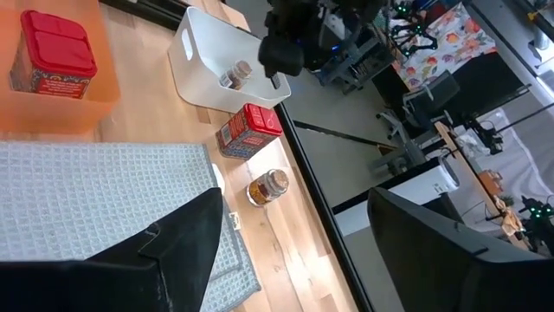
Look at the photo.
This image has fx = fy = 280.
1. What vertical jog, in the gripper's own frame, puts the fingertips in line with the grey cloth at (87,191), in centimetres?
Down: 7.6 centimetres.
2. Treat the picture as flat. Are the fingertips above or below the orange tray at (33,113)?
Below.
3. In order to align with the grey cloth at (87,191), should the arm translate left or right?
Left.
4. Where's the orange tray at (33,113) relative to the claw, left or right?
Left.
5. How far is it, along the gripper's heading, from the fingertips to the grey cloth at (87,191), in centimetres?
14.9 centimetres.
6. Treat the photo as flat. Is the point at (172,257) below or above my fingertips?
Below.
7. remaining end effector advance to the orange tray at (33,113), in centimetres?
14.9 centimetres.
